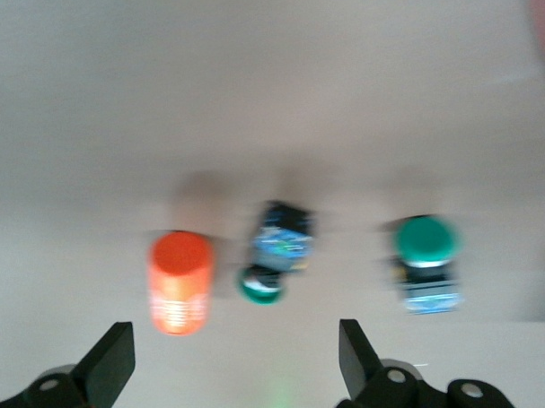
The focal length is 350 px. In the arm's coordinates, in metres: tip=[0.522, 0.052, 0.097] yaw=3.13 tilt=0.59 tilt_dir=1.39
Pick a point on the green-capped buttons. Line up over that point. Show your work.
Green-capped buttons: pixel (276, 247)
Where the gripper would land: (261, 192)
Offset right in the picture ≈ 0.012 m
Offset up in the picture ≈ -0.026 m
Picture right, in the arm's axes = (cos(yaw), sin(yaw)) = (cos(3.13), sin(3.13)) = (-1.000, 0.012)
Picture up, in the arm's axes = (-sin(yaw), cos(yaw)) = (-0.012, -1.000)
Move = offset right × picture right + offset up × picture up = 0.012 × (-1.000, 0.012) + (-0.026) × (-0.012, -1.000) = (-0.012, 0.026) m
New position = tip + move = (0.522, 0.052) + (-0.012, 0.026) = (0.510, 0.078) m
Distance to move = √((-0.012)² + 0.026²) = 0.029 m
Lined up already (within 0.02 m)? 0.029 ≥ 0.02, so no
